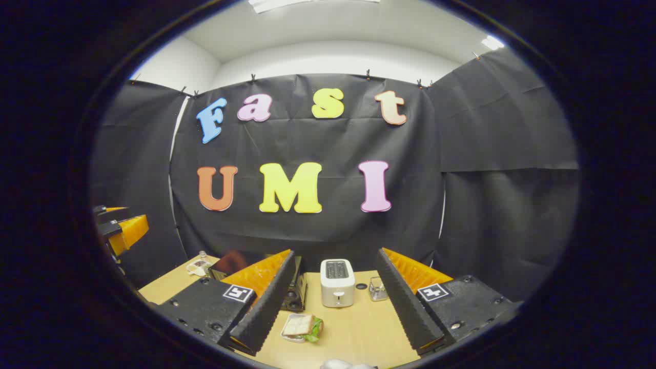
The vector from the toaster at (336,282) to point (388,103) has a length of 113.4 centimetres.
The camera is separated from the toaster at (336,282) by 47.6 centimetres.
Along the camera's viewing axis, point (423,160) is 86.7 centimetres out.
